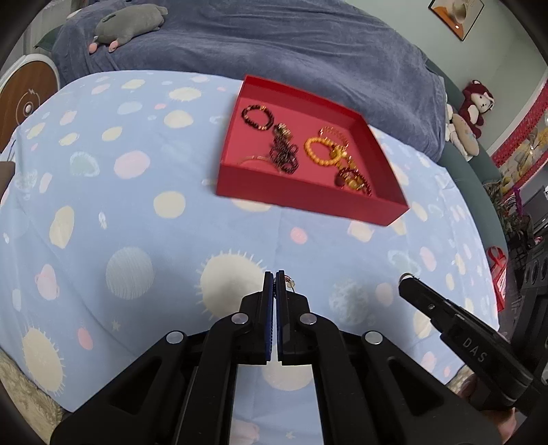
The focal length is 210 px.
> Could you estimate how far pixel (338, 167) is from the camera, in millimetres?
about 307 mm
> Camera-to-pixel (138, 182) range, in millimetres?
about 191 mm
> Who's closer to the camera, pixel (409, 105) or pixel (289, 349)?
pixel (289, 349)
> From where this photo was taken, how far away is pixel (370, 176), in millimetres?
about 324 mm
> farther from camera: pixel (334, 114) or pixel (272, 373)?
pixel (334, 114)
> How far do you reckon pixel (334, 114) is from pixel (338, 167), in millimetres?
about 141 mm
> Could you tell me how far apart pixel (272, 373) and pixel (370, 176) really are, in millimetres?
about 318 mm
